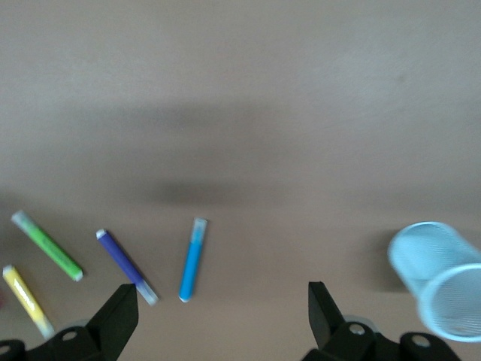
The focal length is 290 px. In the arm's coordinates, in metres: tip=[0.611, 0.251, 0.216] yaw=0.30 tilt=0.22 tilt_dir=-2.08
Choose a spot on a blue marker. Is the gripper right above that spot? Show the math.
Blue marker: at (194, 251)
Where the gripper would land: (259, 183)
Error right in the image ≈ -0.089 m
Error up in the image ≈ -0.099 m
Image right, in the arm's axes = (cos(yaw), sin(yaw)) = (cos(0.30), sin(0.30)) = (0.955, 0.296)
Image up, in the arm's axes = (-sin(yaw), cos(yaw)) = (-0.296, 0.955)
Move = error right × image right + error up × image up = -0.089 × (0.955, 0.296) + (-0.099) × (-0.296, 0.955) = (-0.056, -0.121) m
New position = tip + move = (0.611, 0.251) + (-0.056, -0.121) = (0.555, 0.130) m
Distance to move = √((-0.056)² + (-0.121)²) = 0.133 m
Lined up (within 0.02 m)? 0.133 ≥ 0.02, so no
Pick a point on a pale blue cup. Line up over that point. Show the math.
Pale blue cup: at (438, 266)
Where the gripper would land: (259, 183)
Error right in the image ≈ 0.187 m
Error up in the image ≈ -0.060 m
Image right, in the arm's axes = (cos(yaw), sin(yaw)) = (cos(0.30), sin(0.30)) = (0.955, 0.296)
Image up, in the arm's axes = (-sin(yaw), cos(yaw)) = (-0.296, 0.955)
Move = error right × image right + error up × image up = 0.187 × (0.955, 0.296) + (-0.060) × (-0.296, 0.955) = (0.196, -0.002) m
New position = tip + move = (0.611, 0.251) + (0.196, -0.002) = (0.807, 0.249) m
Distance to move = √(0.196² + (-0.002)²) = 0.196 m
Already lined up (within 0.02 m)? 0.196 ≥ 0.02, so no
